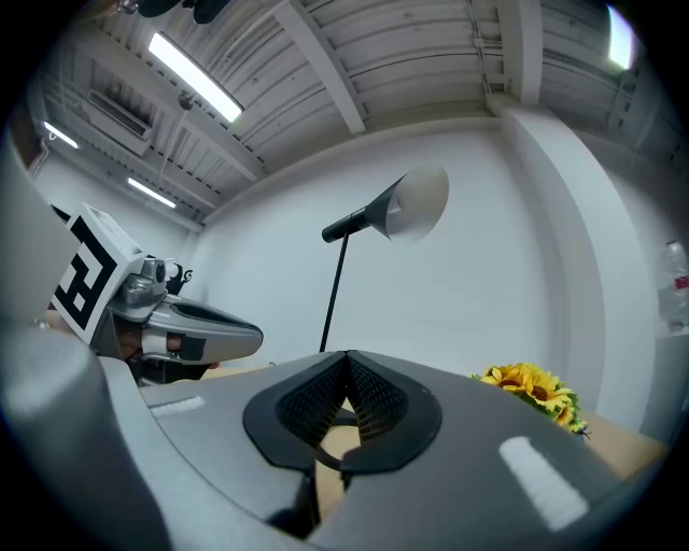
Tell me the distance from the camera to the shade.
0.23 m.

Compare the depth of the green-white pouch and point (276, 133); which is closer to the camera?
I can't spot any green-white pouch.

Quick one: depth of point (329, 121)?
1.50 m.

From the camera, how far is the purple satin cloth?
The camera can't see the purple satin cloth from here.

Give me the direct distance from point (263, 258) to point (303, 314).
0.79 m.

